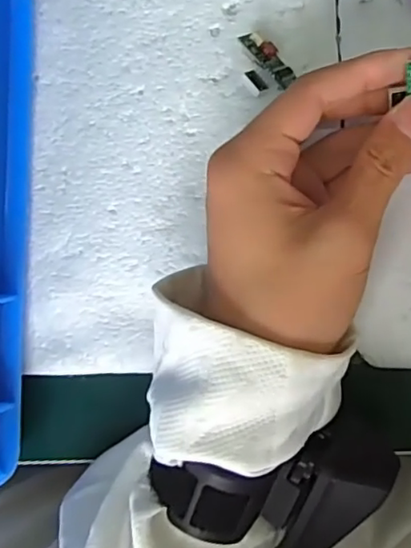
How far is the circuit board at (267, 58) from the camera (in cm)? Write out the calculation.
Edge pixels: (243, 35), (283, 91)
Physical span ≈ 3.2 cm
Span in pixels = √((283 - 243)² + (91 - 35)²) = 69 px
Focal length ≈ 590 px
Distance from the camera = focal length × physical span / span in pixels = 590 × 3.2 / 69 = 27.4 cm
